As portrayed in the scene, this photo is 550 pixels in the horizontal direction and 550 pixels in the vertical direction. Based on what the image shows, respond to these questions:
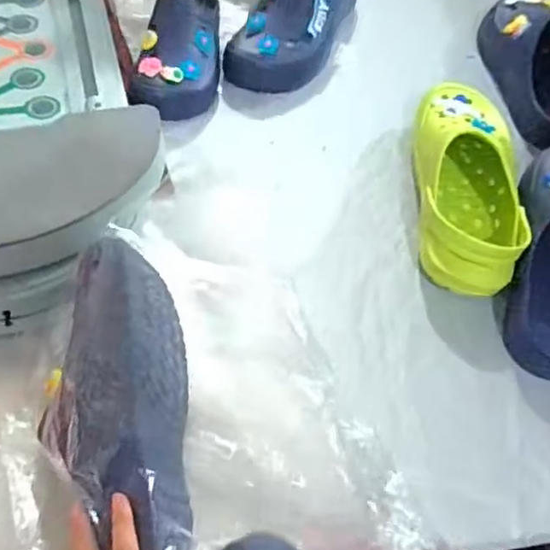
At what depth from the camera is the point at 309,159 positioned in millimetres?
736

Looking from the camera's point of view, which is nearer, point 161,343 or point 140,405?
point 140,405

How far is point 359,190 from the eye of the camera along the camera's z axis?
0.713m

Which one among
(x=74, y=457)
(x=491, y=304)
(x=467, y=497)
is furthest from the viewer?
(x=491, y=304)

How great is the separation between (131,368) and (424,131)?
0.443m

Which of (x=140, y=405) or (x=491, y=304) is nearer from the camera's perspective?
(x=140, y=405)

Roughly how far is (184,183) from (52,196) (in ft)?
0.562

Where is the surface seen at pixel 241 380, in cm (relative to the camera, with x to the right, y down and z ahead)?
(-3.2, 9.9, 56.5)

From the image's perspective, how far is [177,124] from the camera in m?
0.725

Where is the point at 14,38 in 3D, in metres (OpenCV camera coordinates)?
(-0.307, -0.279, 0.697)

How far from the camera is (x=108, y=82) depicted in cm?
68.5

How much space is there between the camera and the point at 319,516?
0.482 meters

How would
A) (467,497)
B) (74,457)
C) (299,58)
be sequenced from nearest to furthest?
(74,457)
(467,497)
(299,58)

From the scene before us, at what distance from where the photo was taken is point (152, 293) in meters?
0.510

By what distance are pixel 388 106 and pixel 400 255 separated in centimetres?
23.3

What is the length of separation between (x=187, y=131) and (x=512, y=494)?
1.678ft

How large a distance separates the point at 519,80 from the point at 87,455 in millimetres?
687

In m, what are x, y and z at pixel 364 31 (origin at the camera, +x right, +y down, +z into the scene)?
(0.125, -0.346, 0.877)

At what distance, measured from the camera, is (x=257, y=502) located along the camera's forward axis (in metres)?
0.489

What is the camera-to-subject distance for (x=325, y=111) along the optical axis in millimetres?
782

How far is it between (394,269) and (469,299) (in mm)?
80

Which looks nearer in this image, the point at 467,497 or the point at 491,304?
the point at 467,497

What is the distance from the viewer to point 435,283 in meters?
0.642
